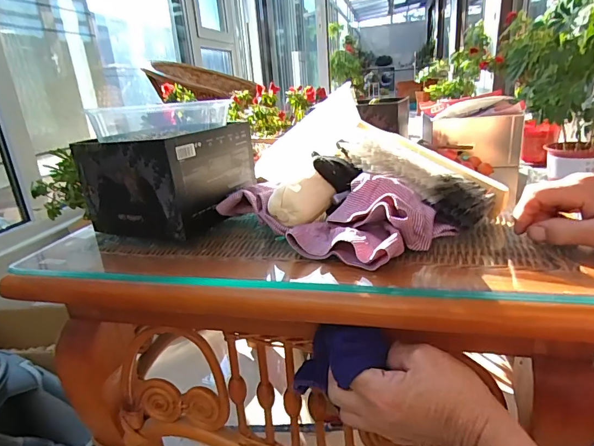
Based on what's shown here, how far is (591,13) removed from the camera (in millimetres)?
1753

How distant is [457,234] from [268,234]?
0.655 ft

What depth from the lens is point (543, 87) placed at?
1.747 meters

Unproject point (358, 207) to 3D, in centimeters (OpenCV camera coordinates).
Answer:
(6.2, -1.6, 40.4)

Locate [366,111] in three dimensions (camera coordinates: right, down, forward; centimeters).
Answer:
(11.3, -18.1, 64.7)

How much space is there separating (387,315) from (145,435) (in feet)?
1.147

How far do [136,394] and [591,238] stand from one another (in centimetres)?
49.0

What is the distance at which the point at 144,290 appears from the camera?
0.375m

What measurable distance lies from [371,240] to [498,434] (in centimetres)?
17.4

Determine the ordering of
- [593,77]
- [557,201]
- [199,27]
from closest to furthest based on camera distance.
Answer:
[557,201]
[593,77]
[199,27]

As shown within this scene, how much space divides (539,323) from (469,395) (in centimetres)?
7.3

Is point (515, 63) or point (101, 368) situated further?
point (515, 63)

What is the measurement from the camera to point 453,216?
39.6 cm

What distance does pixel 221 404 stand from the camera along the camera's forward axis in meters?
0.440

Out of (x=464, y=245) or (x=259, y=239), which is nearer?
(x=464, y=245)

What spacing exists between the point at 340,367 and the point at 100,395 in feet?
1.040

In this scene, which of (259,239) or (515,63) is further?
(515,63)

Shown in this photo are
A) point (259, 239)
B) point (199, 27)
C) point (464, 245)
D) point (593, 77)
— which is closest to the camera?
point (464, 245)

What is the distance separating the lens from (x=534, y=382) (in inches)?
13.21

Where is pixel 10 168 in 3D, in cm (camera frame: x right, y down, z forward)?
(-100.5, -19.1, 139.9)

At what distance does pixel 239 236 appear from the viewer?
46.0 centimetres

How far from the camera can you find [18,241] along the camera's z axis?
138.5 centimetres

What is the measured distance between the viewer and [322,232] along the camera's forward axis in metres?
0.406
